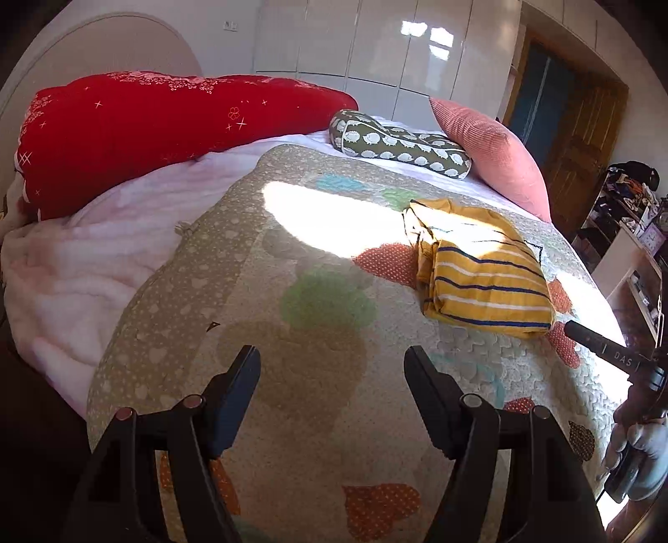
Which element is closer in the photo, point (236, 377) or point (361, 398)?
point (236, 377)

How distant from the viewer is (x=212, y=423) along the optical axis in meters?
0.064

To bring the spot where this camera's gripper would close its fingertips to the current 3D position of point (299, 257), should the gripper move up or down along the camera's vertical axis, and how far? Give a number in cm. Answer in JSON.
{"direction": "up", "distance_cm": 6.4}

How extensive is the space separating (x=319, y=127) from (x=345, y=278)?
66.5cm

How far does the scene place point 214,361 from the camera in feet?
0.590

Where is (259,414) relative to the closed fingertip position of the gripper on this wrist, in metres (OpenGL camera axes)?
(-0.051, -0.059, -0.028)

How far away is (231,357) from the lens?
7.37 inches

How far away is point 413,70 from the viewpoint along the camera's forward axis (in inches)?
55.18

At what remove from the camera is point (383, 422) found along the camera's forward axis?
173mm

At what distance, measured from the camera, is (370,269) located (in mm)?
308

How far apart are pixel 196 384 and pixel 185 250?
177 millimetres

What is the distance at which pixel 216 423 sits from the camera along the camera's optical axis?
6.4 cm

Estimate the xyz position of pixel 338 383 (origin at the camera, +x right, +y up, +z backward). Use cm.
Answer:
(0.5, -8.1, -19.4)

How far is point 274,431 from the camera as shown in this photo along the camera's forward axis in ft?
0.504

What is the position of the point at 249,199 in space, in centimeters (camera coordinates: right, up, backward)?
(-12.8, 12.7, -37.0)

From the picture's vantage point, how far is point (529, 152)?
2.096 metres

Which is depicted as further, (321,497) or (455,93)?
(455,93)

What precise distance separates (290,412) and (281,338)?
71 mm

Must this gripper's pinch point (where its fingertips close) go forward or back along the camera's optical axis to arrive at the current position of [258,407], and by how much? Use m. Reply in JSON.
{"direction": "forward", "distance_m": 0.032}

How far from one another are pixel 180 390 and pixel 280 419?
79mm

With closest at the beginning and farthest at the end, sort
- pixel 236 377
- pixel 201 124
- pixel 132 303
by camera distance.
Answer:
pixel 236 377, pixel 132 303, pixel 201 124

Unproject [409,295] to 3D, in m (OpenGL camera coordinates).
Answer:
(0.088, -0.016, -0.284)

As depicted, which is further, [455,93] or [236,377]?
[455,93]

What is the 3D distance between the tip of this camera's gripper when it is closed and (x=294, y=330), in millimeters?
105

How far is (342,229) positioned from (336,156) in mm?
281

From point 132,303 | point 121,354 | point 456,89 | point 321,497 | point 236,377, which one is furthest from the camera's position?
point 456,89

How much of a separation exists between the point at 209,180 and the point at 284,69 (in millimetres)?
1990
